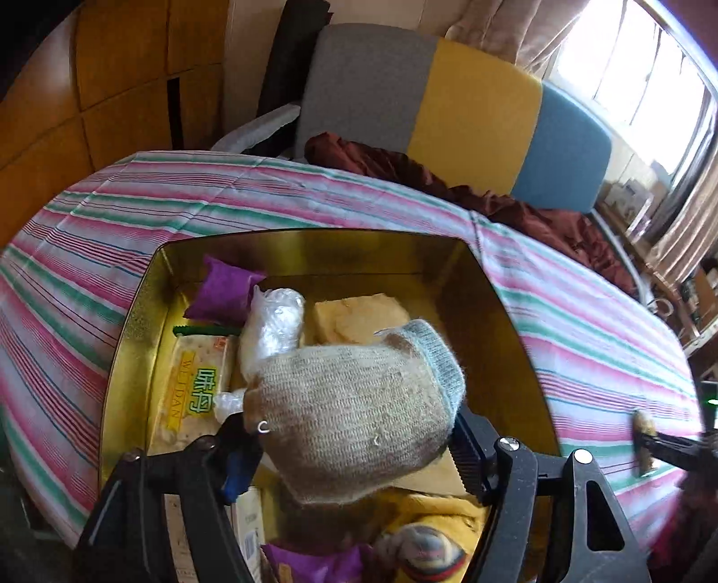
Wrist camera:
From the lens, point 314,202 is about 323 millimetres away.
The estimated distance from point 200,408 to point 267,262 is 134 millimetres.
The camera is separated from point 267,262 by 227 millimetres.
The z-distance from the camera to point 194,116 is 734 millimetres.
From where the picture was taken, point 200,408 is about 143 millimetres away.
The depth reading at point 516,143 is 654 millimetres.
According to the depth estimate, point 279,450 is 73 millimetres from the camera.
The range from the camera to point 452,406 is 90 millimetres.
